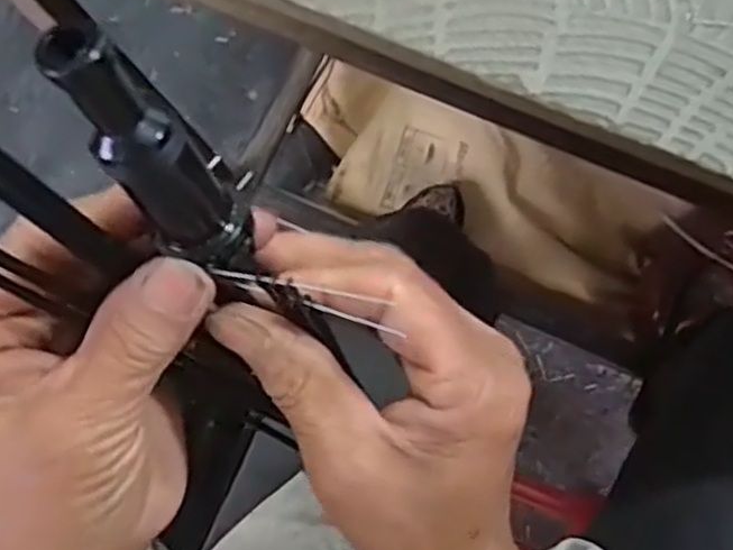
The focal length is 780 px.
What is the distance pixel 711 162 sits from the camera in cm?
28.5

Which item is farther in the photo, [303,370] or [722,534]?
[722,534]

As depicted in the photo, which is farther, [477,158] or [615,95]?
[477,158]

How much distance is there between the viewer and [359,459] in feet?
0.671

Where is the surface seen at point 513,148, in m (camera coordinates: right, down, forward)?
(0.189, -0.159, 0.976)

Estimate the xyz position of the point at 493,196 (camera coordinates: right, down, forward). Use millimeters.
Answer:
(163, -98, 976)

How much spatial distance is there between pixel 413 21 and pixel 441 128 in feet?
2.301

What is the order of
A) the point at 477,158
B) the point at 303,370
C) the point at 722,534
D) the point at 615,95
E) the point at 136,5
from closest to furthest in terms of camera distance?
the point at 303,370 → the point at 615,95 → the point at 722,534 → the point at 477,158 → the point at 136,5

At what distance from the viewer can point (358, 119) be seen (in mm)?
1136

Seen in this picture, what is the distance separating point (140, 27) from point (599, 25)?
1116mm

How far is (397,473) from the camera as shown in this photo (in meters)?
0.203

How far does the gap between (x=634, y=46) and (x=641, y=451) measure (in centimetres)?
29.4

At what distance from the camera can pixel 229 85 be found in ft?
4.001

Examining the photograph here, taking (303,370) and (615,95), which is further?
(615,95)

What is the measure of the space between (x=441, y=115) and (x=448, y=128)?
0.066 feet

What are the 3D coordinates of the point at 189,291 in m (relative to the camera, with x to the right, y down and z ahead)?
(-0.041, 0.004, 0.191)

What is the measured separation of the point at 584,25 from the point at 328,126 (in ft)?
2.849

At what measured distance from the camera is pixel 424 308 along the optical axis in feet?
0.654

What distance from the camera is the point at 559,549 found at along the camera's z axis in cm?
29.1

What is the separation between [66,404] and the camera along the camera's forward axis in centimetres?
20.1

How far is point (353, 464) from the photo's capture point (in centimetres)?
20.4

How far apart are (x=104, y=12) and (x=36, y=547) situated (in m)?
1.186

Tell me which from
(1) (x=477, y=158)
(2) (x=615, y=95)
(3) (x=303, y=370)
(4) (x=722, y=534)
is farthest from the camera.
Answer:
(1) (x=477, y=158)
